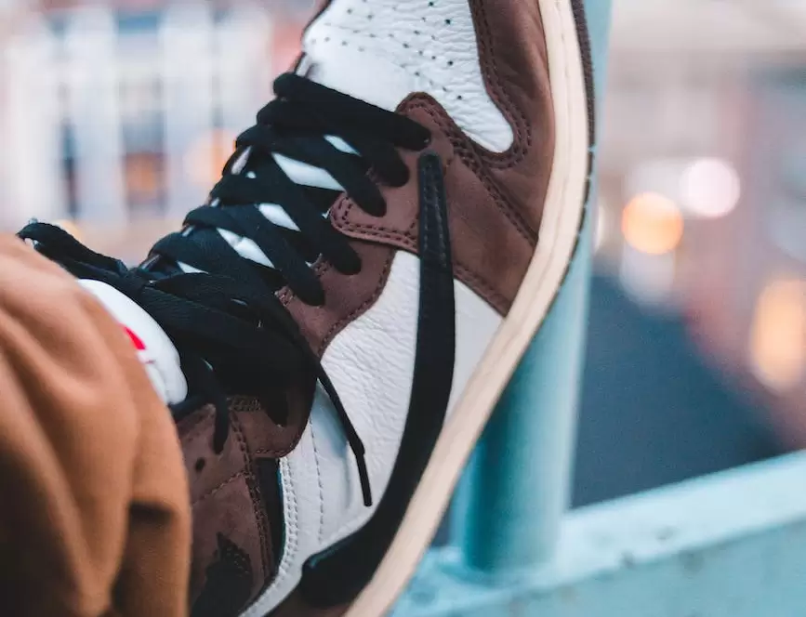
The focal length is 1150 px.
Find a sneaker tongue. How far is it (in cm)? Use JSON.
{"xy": [145, 341], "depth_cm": 33.7}
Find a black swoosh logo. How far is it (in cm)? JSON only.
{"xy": [421, 419], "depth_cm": 40.9}
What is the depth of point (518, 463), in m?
0.44
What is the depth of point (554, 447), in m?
0.45
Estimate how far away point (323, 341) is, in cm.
38.7
